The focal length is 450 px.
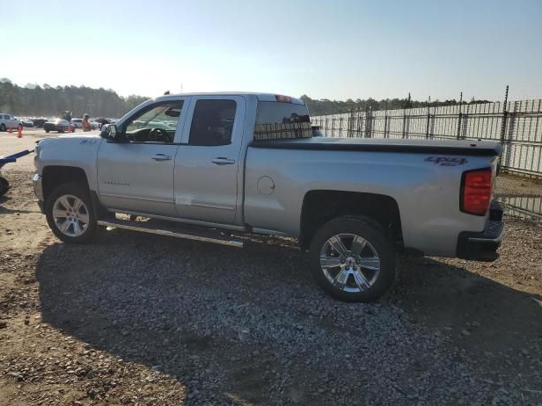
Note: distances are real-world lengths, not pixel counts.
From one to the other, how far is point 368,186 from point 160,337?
7.41ft

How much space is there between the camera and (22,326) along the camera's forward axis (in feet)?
12.7

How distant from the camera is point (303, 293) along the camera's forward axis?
4661 millimetres

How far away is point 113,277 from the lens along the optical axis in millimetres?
4996

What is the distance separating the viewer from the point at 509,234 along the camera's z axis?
707 centimetres

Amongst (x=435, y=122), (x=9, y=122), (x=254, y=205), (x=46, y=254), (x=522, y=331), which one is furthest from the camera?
(x=9, y=122)

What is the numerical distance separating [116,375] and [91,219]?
3289 millimetres

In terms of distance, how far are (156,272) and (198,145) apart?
1.55m

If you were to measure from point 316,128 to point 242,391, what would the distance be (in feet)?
15.0

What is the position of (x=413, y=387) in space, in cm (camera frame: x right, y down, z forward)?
(97, 126, 307)

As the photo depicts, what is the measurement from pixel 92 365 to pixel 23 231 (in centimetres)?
438

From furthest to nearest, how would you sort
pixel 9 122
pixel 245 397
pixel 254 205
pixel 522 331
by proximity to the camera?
1. pixel 9 122
2. pixel 254 205
3. pixel 522 331
4. pixel 245 397

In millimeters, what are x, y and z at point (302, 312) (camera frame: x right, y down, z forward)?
(293, 1027, 4216)

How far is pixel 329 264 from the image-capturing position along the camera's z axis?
4.45 metres

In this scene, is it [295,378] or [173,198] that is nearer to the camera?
[295,378]

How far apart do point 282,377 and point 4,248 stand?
4589 millimetres

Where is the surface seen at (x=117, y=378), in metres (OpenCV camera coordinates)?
(-1.07, 1.22, 3.12)

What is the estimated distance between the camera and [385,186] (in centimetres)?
409

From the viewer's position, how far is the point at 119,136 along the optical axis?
5.63m

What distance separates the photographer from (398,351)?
11.7 ft

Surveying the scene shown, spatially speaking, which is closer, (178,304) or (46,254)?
(178,304)

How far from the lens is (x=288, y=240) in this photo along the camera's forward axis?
6.41 meters
